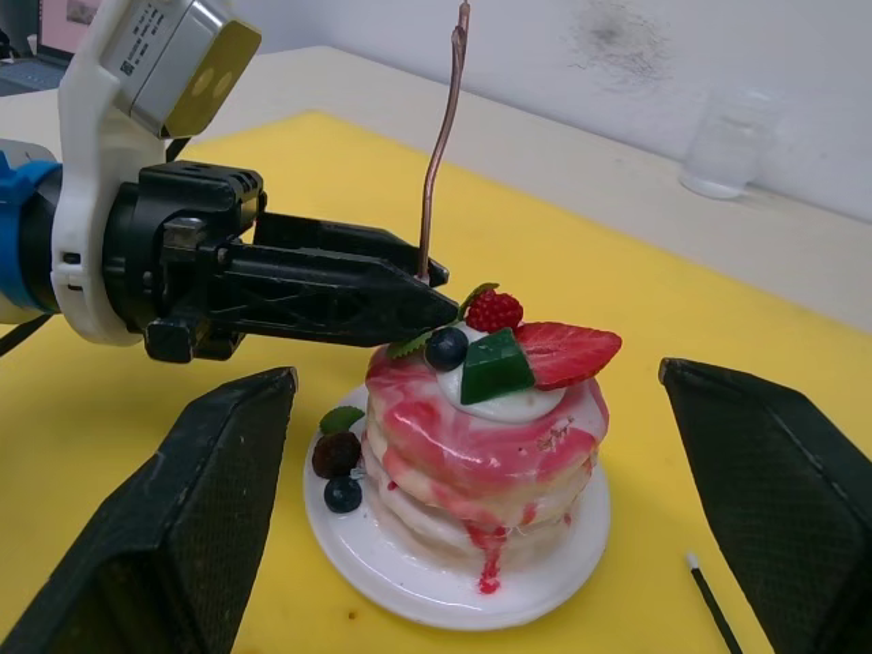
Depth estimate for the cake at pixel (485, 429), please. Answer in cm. Around 16.3 cm
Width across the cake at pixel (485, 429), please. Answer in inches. Around 3.2 in
